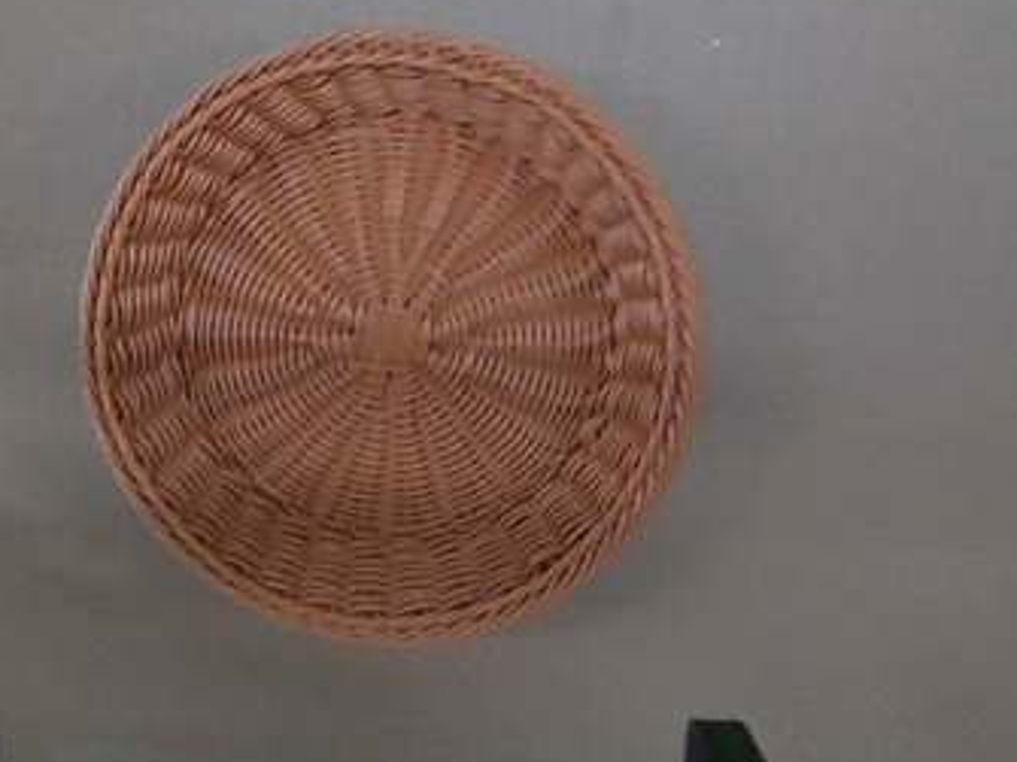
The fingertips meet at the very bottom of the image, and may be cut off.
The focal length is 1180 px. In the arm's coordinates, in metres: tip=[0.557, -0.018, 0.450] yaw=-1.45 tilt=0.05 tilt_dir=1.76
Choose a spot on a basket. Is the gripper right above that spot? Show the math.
Basket: pixel (390, 292)
Spot straight below the gripper: (449, 319)
Offset right in the picture: about -0.030 m
Offset up in the picture: about 0.014 m
Picture right, in the arm's axes = (cos(yaw), sin(yaw)) = (cos(-1.45), sin(-1.45)) = (0.121, -0.993)
Picture up, in the arm's axes = (-sin(yaw), cos(yaw)) = (0.993, 0.121)
Move = offset right * picture right + offset up * picture up = -0.030 * (0.121, -0.993) + 0.014 * (0.993, 0.121) = (0.010, 0.031) m
Goal = tip + move = (0.557, -0.018) + (0.010, 0.031) = (0.567, 0.013) m
Distance to move = sqrt(0.010^2 + 0.031^2) = 0.033 m
Lined up (within 0.02 m)? 0.033 >= 0.02, so no
